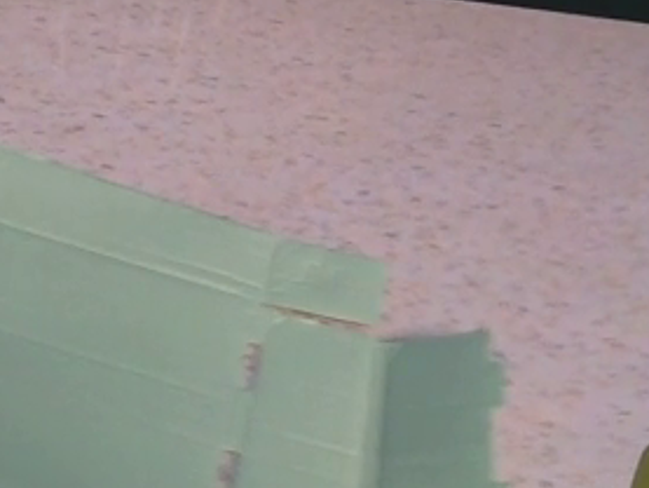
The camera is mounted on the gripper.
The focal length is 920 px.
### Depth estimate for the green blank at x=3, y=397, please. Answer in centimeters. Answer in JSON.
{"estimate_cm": 29}

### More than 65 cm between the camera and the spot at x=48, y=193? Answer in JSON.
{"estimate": false}

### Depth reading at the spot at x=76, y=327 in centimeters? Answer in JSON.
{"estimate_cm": 32}

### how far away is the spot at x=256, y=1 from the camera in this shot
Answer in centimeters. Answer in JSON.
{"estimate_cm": 50}

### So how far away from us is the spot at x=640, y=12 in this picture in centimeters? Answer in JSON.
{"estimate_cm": 60}

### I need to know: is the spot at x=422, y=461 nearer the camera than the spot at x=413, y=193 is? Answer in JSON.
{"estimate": true}

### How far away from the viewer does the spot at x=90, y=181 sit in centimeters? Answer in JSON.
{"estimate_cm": 36}

